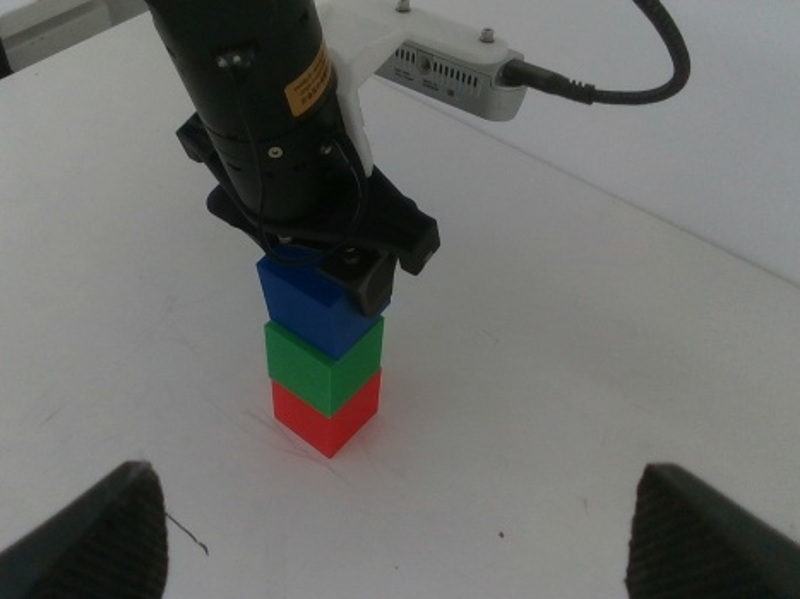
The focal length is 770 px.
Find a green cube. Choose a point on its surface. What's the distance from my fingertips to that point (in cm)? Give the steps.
Where the fingertips would meet: at (398, 520), depth ≈ 11.9 cm
Green cube: at (324, 379), depth ≈ 44.0 cm
Forward = object depth - fingertip depth = 44.0 - 11.9 = 32.1 cm
Right of the fingertips ≈ -2.2 cm
Down from the fingertips ≈ 0.6 cm
Distance = √(forward² + right² + down²) = √(32.1² + (-2.2)² + 0.6²) = 32.2 cm
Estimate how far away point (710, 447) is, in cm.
52.9
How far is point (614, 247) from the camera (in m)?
0.660
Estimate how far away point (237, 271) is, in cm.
61.1
